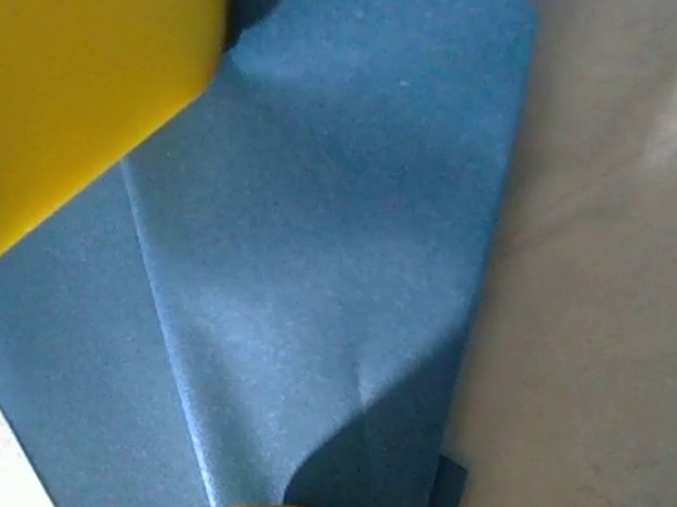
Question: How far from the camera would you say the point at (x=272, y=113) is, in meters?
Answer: about 0.073 meters

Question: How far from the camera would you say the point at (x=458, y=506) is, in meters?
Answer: about 0.077 meters

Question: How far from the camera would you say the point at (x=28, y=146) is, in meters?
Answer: about 0.052 meters

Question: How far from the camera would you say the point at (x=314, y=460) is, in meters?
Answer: about 0.083 meters

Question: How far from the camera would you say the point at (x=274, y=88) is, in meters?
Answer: about 0.072 meters

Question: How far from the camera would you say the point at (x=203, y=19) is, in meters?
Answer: about 0.066 meters

